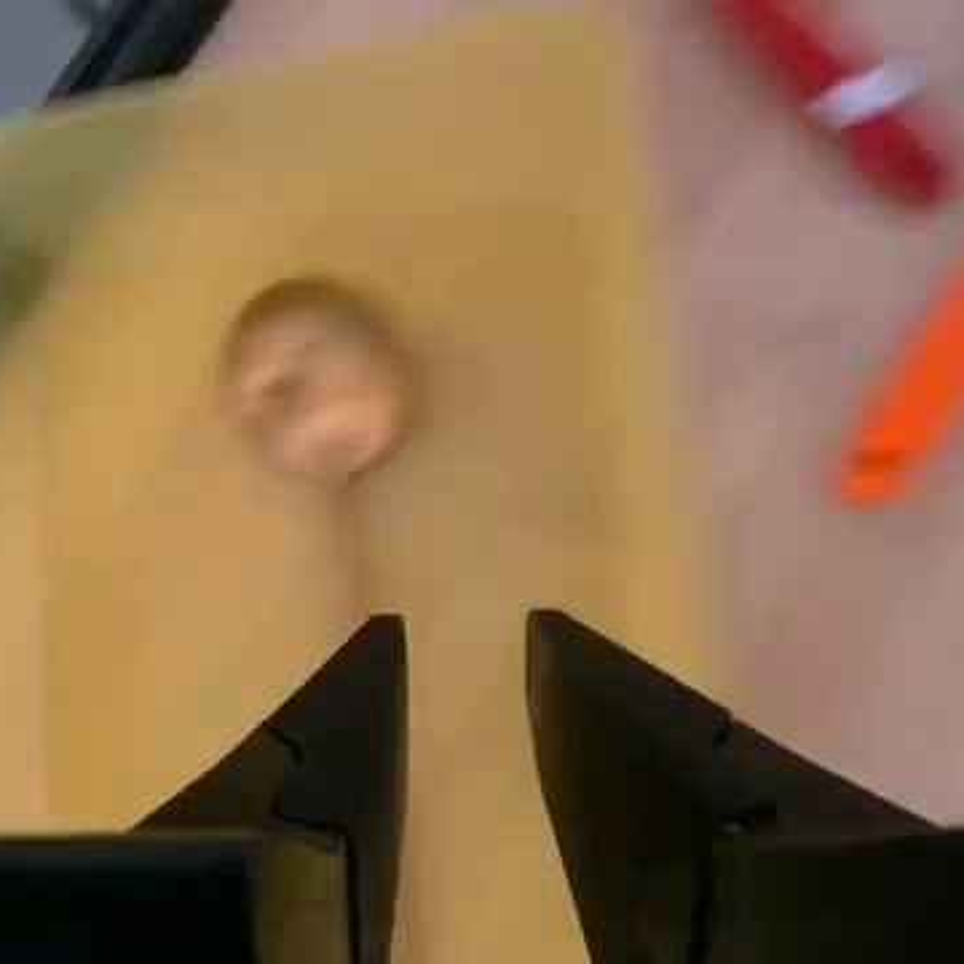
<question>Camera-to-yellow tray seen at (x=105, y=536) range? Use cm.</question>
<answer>25.7</answer>
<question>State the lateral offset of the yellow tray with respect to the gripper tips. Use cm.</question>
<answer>9.1 to the left</answer>
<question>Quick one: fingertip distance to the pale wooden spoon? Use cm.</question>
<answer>14.3</answer>
